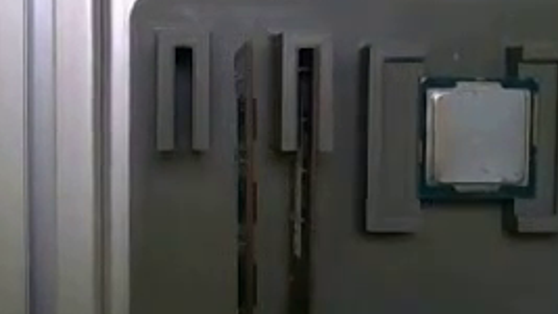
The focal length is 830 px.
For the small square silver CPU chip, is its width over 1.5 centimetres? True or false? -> true
